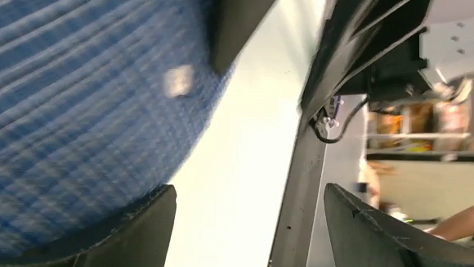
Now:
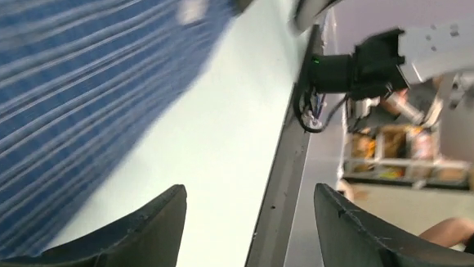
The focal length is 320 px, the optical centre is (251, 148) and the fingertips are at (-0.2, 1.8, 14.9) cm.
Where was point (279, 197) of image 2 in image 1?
[295, 214]
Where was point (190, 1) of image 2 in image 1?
[175, 73]
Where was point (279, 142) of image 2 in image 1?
[293, 157]
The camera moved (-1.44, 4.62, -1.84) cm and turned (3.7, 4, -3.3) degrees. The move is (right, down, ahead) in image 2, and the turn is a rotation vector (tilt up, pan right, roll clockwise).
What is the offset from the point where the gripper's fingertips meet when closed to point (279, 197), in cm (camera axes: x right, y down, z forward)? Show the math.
In image 1: (295, 214)
Lens distortion: small
Corrected for the turn = (295, 214) rotated by (-3.7, -4, 3.3) degrees = (268, 237)
Parallax in y = 237 - 197 = 40 px
Pixels from centre = 237 - 148 = 89 px
Depth = (focal length · move down - pixels from centre · move ahead) / parallax = (320 · 4.62 - 89 · (-1.84)) / 40 = (1478.4 - (-163.76)) / 40 = 1642.16 / 40 = 41.1 cm
Right of the camera = (x - centre x) · depth / focal length = (279 - 251) · 41.1 / 320 = 3.6 cm
Down from the camera = (y - centre y) · depth / focal length = (197 - 148) · 41.1 / 320 = 6.3 cm
Offset = (right, down, depth) - fingertips = (3.6, 6.3, 41.1) - (-0.2, 1.8, 14.9) = (3.8, 4.5, 26.2) cm
Would closing now pinch that exact spot? no
